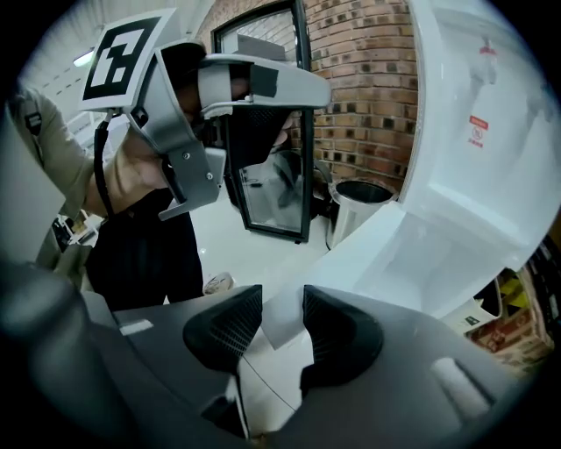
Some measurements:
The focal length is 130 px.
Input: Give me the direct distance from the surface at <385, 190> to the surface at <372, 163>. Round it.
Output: 6 inches
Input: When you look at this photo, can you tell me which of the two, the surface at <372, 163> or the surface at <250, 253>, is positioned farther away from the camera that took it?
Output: The surface at <250, 253>
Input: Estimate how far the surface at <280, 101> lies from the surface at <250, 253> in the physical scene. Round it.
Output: 26 inches
